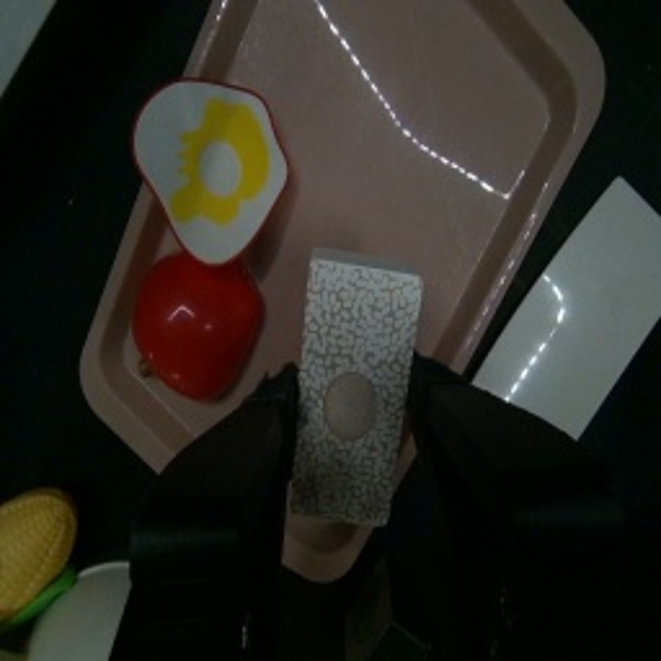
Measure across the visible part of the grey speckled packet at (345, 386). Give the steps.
Actual span ≈ 3.3 cm
Edges: (301, 382), (403, 392)
Span in pixels = √((403 − 301)² + (392 − 382)²) = 102 px
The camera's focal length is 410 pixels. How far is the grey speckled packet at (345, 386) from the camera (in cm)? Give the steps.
Depth = focal length × actual span ÷ span in pixels = 410 × 3.3 ÷ 102 = 13.3 cm
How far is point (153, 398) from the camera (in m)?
0.22
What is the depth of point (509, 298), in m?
0.21
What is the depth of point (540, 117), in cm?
19.3
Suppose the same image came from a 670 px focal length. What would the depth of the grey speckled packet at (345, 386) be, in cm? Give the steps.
Depth = focal length × actual span ÷ span in pixels = 670 × 3.3 ÷ 102 = 21.7 cm
